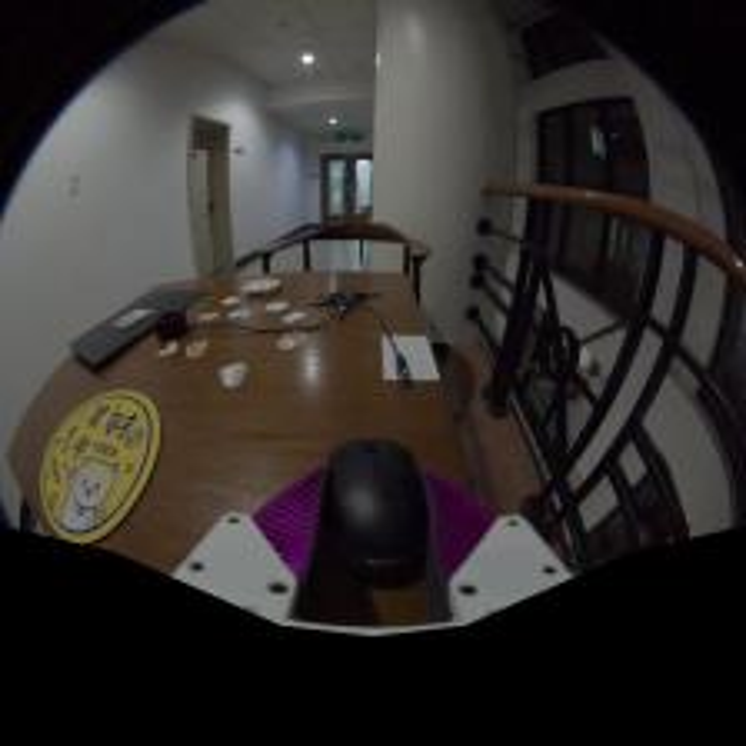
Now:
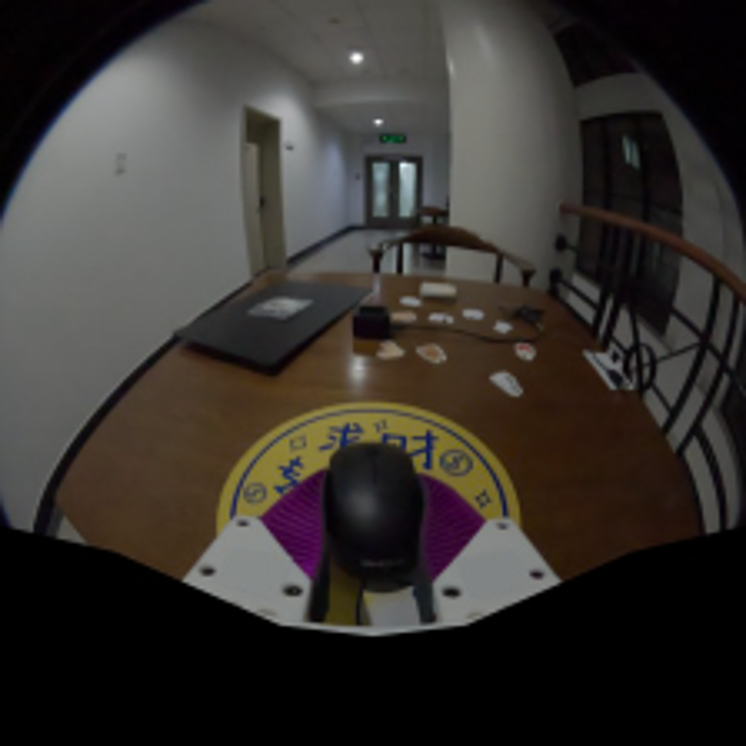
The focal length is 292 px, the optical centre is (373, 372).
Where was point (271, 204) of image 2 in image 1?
[220, 209]
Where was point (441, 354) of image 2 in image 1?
[201, 349]
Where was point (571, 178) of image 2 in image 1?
[498, 158]
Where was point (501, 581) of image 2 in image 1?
on the gripper
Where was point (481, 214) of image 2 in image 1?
[398, 205]
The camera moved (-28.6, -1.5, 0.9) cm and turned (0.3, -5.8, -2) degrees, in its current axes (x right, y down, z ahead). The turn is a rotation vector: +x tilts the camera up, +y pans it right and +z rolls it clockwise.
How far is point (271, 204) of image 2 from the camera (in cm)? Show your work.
Match in image 1: (220, 209)
Lens distortion: too large to triangulate
Depth by eye: about 303.8 cm
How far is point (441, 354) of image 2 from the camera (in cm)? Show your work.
Match in image 1: (201, 349)
Lens distortion: too large to triangulate
Depth by eye: about 36.5 cm
